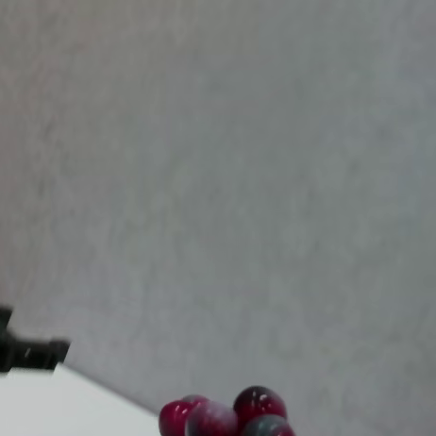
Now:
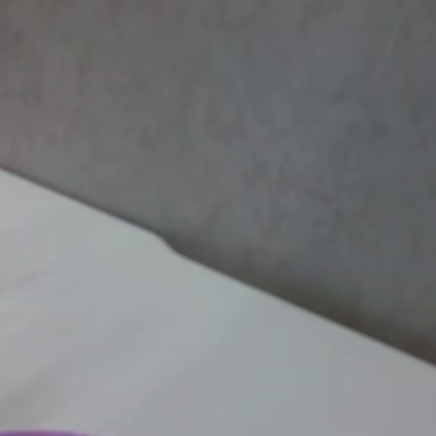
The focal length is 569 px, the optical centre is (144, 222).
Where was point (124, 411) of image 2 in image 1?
out of view
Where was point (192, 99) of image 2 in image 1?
[252, 324]
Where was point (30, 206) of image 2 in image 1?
[91, 414]
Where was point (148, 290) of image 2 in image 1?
out of view
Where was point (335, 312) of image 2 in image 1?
out of view
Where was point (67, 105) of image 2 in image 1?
[131, 316]
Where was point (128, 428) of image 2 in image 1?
out of view
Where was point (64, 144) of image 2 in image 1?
[126, 352]
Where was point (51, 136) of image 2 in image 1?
[114, 343]
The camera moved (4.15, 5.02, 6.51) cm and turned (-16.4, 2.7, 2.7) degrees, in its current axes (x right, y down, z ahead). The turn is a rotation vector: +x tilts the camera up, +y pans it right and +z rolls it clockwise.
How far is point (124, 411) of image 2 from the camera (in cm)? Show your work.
Match in image 1: out of view, so can't triangulate
Depth by eye ≈ 38.1 cm
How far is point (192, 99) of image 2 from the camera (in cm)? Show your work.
Match in image 1: (252, 324)
Lens distortion: small
With the camera's turn undone = (252, 324) rotated by (16.4, -2.7, -2.7) degrees = (224, 155)
Parallax in y = 155 - 99 = 56 px
Pixels from centre = 155 - 222 = -67 px
Depth = (focal length × move down - pixels from centre × move ahead) / parallax = (569 × 5.02 - (-67) × 6.51) / 56 = (2856.38 - (-436.17)) / 56 = 3292.55 / 56 = 58.8 cm
